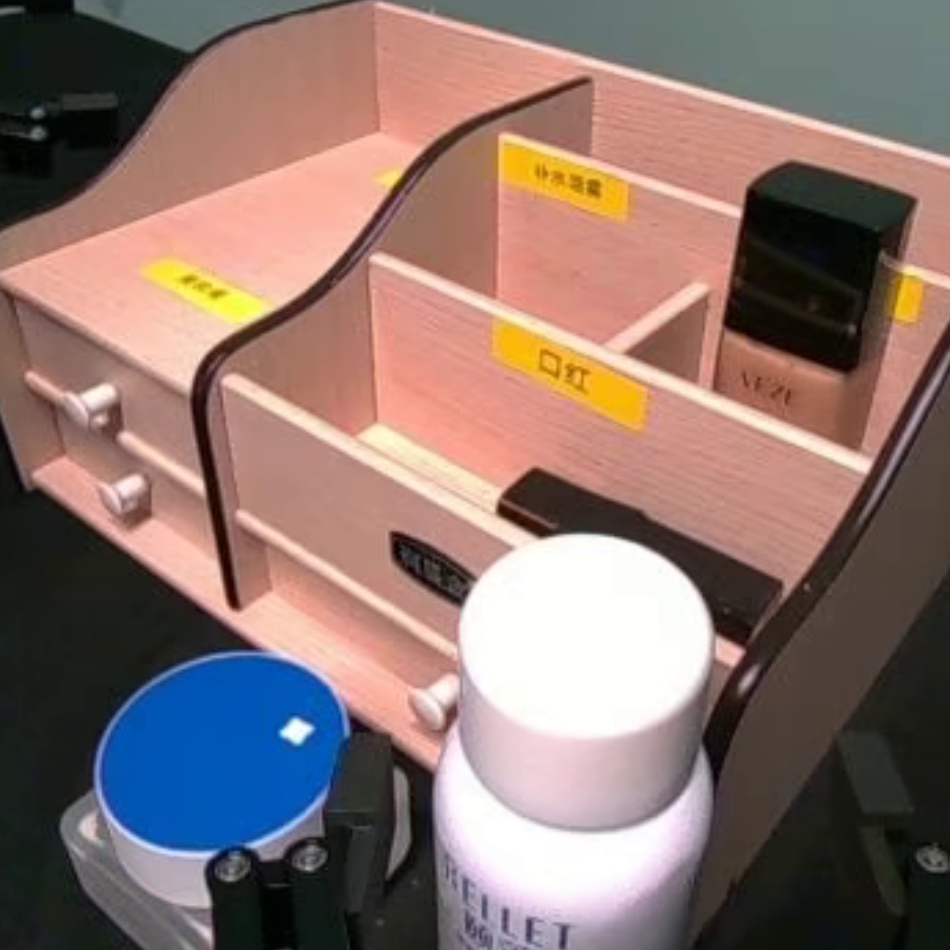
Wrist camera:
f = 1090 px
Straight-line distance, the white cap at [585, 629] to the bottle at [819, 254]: 14.5 centimetres.
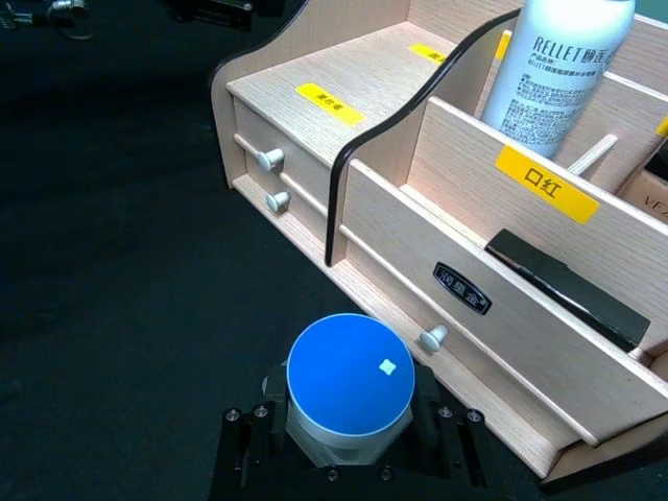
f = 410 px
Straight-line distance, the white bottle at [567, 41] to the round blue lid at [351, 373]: 16.3 centimetres.
